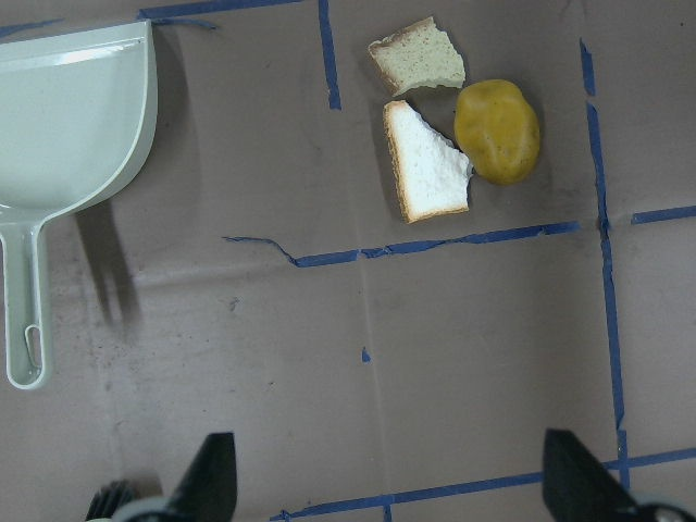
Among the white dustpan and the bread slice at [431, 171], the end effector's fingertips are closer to the bread slice.
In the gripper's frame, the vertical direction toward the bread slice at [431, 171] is up.
